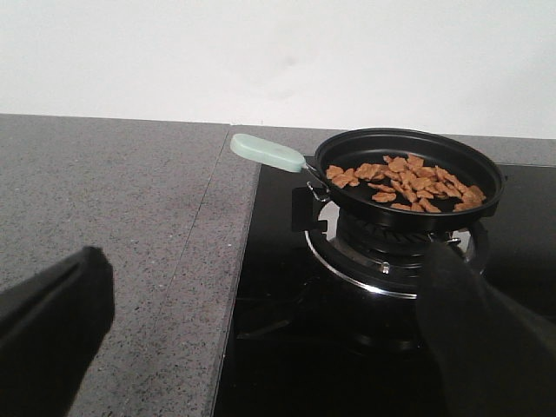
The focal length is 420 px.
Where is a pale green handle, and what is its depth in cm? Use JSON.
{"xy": [254, 148], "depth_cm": 34.6}
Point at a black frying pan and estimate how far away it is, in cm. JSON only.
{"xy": [346, 149], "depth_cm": 44.9}
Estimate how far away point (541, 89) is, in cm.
62.1
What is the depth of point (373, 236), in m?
0.388
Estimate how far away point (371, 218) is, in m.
0.343
